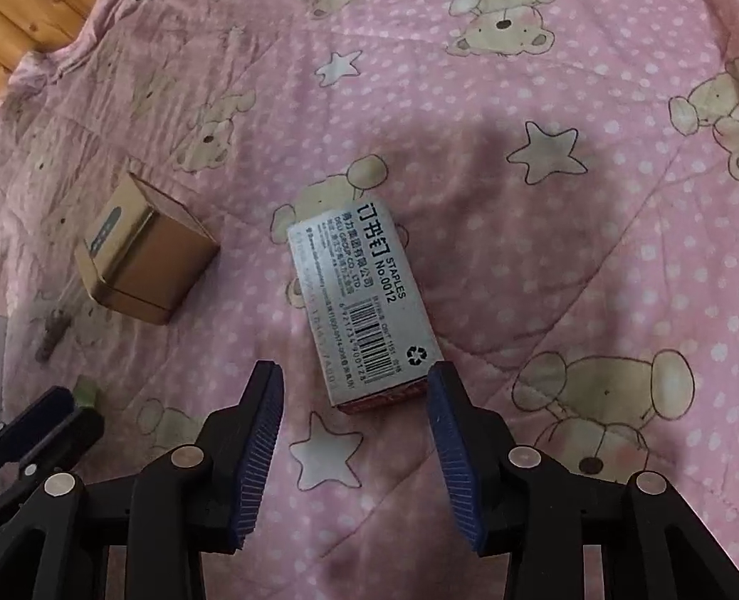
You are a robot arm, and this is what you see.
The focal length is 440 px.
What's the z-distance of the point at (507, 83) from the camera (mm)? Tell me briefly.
Somewhere near 160 millimetres.
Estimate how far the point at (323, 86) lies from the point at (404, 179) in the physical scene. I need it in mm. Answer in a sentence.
That's roughly 82 millimetres.
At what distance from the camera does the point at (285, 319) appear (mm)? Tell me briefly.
Maybe 170 millimetres.
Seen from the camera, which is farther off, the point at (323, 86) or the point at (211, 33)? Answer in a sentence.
The point at (211, 33) is the more distant one.
